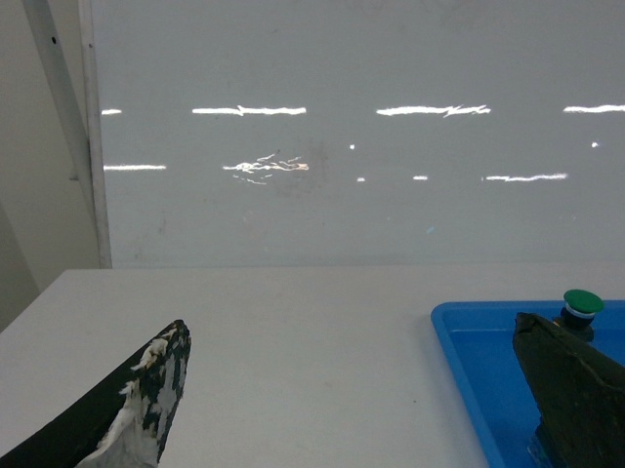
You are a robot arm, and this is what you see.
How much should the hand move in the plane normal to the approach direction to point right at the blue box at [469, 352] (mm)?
Right 169mm, then down 271mm.
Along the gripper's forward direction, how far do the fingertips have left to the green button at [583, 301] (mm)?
Approximately 255mm.
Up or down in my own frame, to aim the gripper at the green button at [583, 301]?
Down.
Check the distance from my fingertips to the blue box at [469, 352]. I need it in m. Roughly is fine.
Approximately 0.41m.
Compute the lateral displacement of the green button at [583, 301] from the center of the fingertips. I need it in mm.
Right 275mm.
